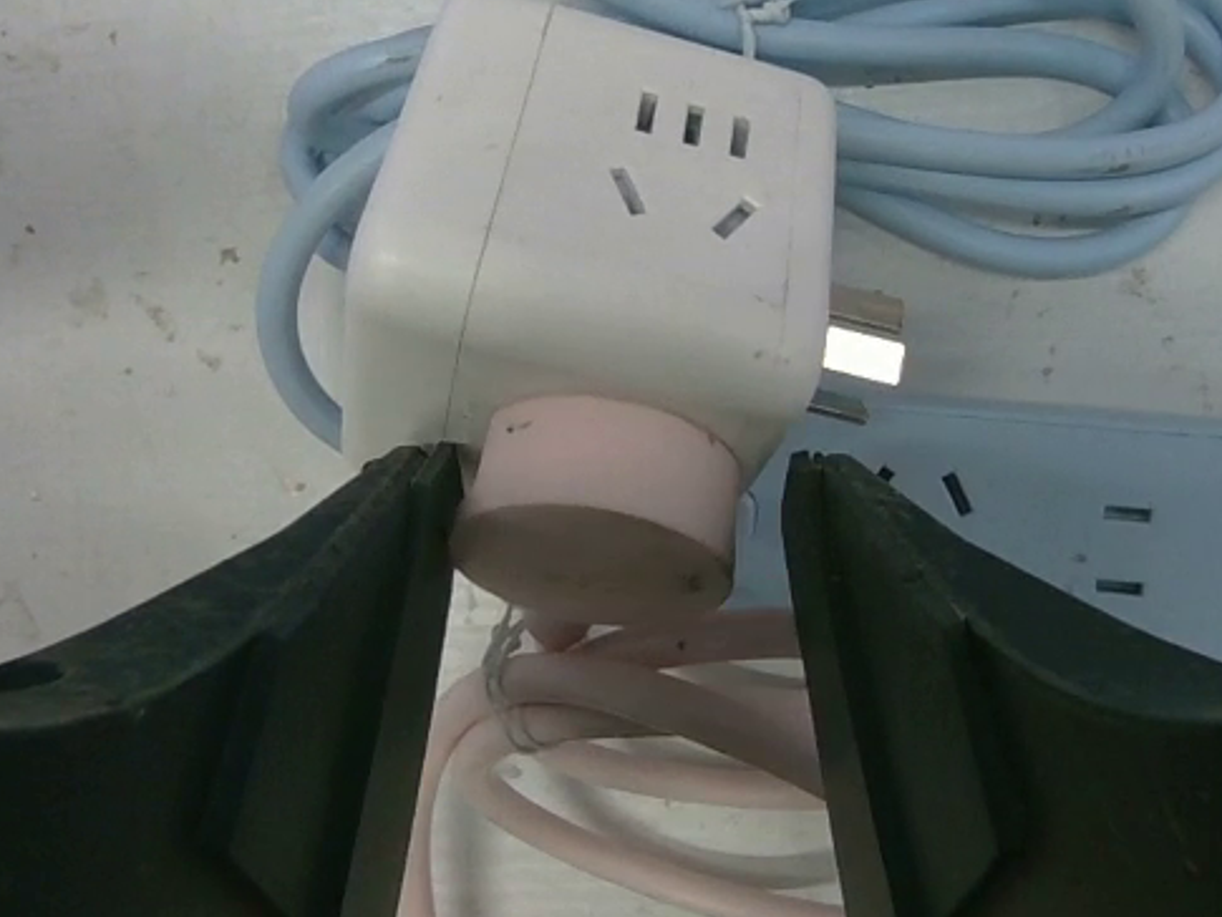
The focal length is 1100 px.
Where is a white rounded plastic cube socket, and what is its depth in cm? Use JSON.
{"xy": [588, 260], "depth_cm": 12.6}
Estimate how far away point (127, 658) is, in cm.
7.7
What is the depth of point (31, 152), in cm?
23.0
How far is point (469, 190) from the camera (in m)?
0.129
